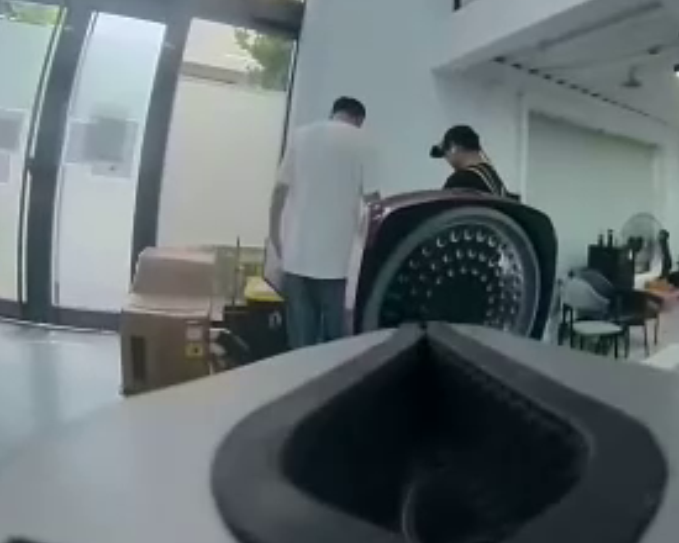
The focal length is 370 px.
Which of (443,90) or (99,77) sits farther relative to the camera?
(443,90)

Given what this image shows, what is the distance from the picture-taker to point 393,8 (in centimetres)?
257.7

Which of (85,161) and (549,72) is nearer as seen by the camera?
(85,161)

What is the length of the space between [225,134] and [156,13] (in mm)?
1087

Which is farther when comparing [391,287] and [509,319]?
[509,319]

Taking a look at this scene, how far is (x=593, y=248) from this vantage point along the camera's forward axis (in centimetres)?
368.9

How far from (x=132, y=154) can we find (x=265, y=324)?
1.520 meters

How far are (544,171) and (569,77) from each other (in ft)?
3.504

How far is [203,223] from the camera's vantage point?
2819mm

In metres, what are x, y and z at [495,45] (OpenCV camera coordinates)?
(1.090, -1.570, 2.159)

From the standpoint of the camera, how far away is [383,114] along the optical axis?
278.8 centimetres

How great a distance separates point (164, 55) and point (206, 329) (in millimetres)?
1956

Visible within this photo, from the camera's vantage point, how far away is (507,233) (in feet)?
1.297

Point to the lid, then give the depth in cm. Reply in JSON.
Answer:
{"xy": [458, 267], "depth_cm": 39.3}

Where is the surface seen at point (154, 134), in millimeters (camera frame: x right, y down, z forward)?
(-1382, -902, 2553)

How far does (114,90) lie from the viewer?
239.8 cm

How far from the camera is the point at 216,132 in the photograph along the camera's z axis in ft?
8.836

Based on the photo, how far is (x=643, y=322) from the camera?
3084mm
